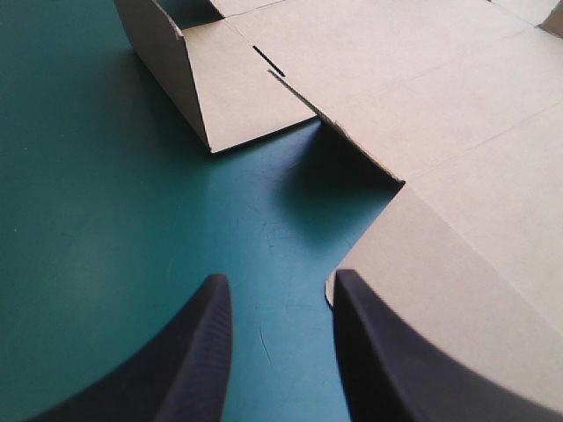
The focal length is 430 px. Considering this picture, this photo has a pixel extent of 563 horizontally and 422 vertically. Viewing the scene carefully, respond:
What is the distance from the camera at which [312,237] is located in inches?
11.36

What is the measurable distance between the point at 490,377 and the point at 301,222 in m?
0.14

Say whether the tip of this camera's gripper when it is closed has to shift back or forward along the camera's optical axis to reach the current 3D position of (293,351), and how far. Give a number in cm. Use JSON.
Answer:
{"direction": "forward", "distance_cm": 12.1}

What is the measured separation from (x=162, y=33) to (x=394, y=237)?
0.20 meters

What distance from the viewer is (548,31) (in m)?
0.45

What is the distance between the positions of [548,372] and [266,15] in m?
0.40

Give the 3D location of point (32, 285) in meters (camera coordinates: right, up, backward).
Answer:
(-0.148, -0.058, -0.266)

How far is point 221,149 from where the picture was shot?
334mm

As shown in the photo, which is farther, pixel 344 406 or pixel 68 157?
pixel 68 157

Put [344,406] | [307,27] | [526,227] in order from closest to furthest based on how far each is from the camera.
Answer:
[344,406] < [526,227] < [307,27]

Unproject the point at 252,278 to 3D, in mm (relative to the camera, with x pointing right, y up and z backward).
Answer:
(-16, -55, -270)

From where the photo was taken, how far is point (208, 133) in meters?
0.35

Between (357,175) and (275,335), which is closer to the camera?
(275,335)

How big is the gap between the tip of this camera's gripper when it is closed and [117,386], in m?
0.06

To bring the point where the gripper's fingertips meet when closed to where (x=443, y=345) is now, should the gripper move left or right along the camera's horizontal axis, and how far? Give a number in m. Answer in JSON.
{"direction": "right", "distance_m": 0.090}

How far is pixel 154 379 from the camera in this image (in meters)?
0.07

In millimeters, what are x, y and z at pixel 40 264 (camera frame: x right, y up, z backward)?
(-148, -47, -275)

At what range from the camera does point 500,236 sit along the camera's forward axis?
11.30 inches

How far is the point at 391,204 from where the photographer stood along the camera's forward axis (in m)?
0.30

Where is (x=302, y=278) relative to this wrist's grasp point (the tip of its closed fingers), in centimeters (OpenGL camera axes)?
(1.3, -2.4, -15.0)

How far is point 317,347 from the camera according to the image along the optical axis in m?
0.24

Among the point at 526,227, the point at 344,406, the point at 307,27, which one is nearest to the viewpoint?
the point at 344,406

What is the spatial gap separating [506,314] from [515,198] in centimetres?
9.2

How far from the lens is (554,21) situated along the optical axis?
1.435 ft

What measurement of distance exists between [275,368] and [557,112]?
312 millimetres

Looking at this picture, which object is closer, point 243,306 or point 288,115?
point 243,306

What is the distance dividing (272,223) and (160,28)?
0.487ft
